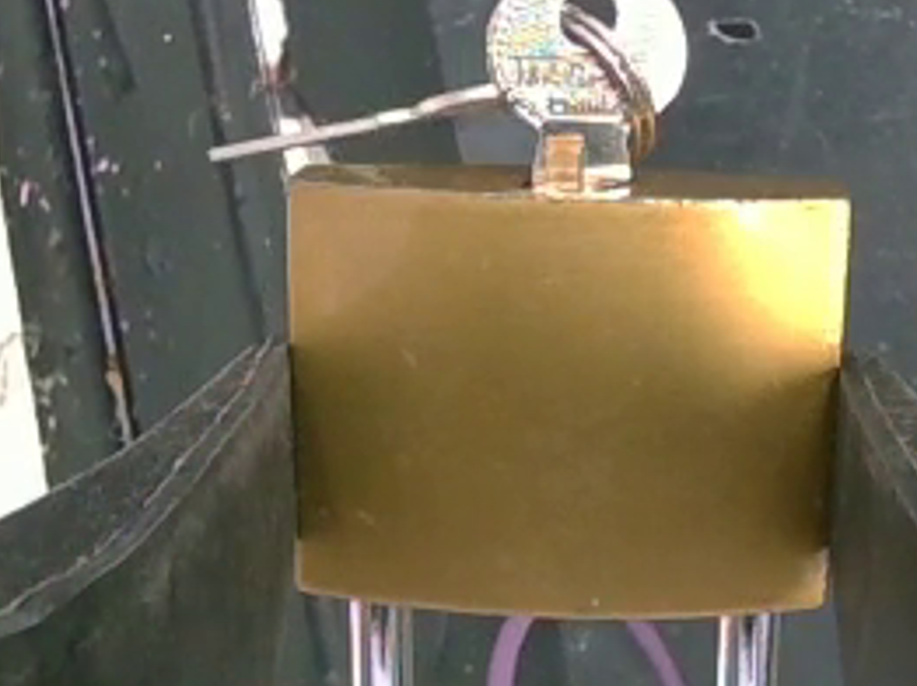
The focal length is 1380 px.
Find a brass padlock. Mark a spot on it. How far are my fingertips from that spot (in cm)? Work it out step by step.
Where the fingertips would meet: pixel (577, 393), depth: about 14.9 cm
Brass padlock: pixel (568, 369), depth: about 13.1 cm
Ahead = object depth - fingertip depth = 13.1 - 14.9 = -1.8 cm
Right of the fingertips: about 0.0 cm
Down from the fingertips: about -0.5 cm
Straight-line distance = sqrt(ahead^2 + right^2 + down^2) = sqrt((-1.8)^2 + 0.0^2 + (-0.5)^2) = 1.9 cm
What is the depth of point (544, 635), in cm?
46.7
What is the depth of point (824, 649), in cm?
52.9
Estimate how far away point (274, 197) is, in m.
0.444
